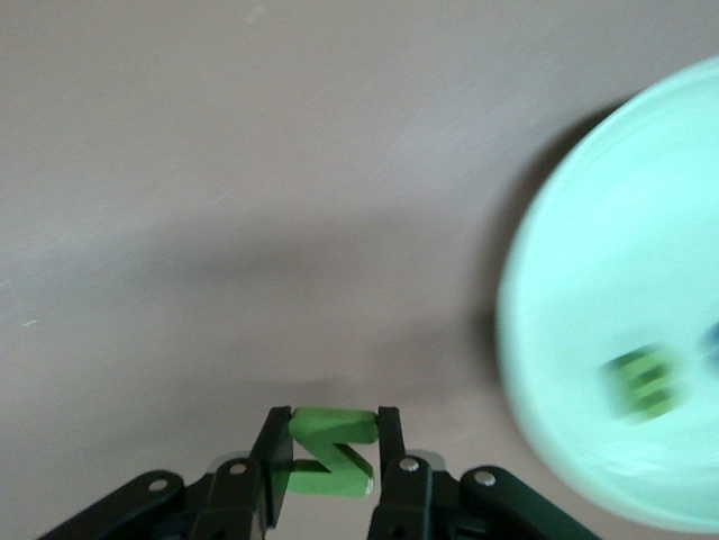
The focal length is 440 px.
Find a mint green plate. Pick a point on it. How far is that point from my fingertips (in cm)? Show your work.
Where the fingertips would meet: at (333, 430), depth: about 16.4 cm
Mint green plate: at (608, 312), depth: about 19.9 cm
Forward = object depth - fingertip depth = 19.9 - 16.4 = 3.5 cm
Right of the fingertips: about 12.4 cm
Down from the fingertips: about -4.1 cm
Straight-line distance = sqrt(forward^2 + right^2 + down^2) = sqrt(3.5^2 + 12.4^2 + (-4.1)^2) = 13.5 cm
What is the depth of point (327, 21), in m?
0.19
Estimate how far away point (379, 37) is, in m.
0.19
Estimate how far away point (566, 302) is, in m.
0.20
